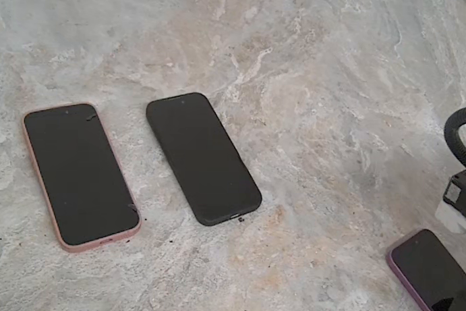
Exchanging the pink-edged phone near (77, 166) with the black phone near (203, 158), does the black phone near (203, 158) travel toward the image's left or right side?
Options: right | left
left
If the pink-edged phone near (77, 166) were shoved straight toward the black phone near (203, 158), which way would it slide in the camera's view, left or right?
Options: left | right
right
